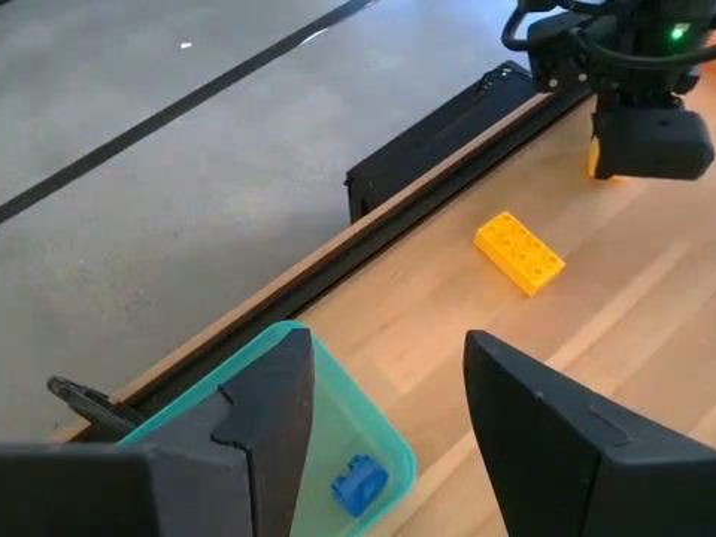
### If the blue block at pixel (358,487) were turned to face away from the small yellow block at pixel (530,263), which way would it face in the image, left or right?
left

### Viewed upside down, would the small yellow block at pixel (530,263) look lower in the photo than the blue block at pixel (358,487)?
yes

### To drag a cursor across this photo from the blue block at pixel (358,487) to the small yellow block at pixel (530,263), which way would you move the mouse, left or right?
right

